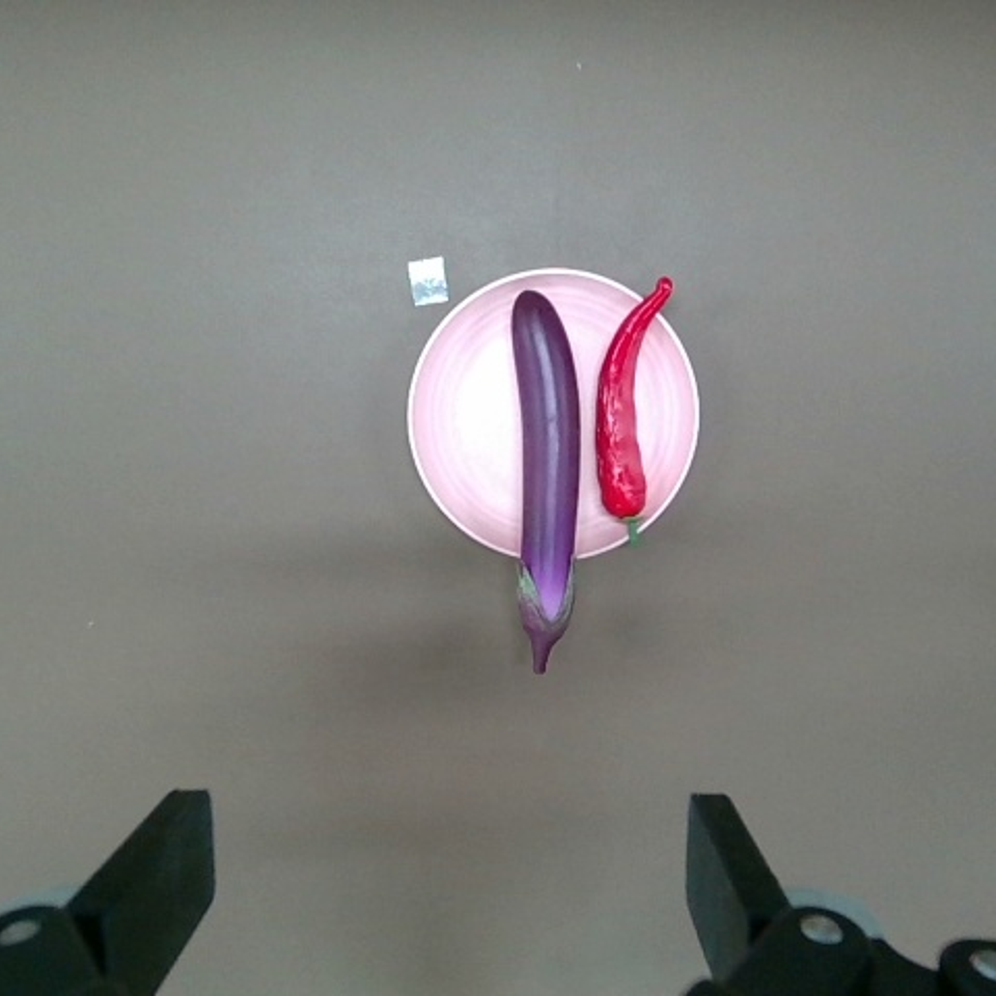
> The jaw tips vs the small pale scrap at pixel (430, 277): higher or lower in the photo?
Lower.
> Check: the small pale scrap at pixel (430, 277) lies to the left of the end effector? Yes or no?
Yes.
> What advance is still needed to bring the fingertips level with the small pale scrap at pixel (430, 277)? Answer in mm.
407 mm.
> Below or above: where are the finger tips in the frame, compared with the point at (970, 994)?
Above.
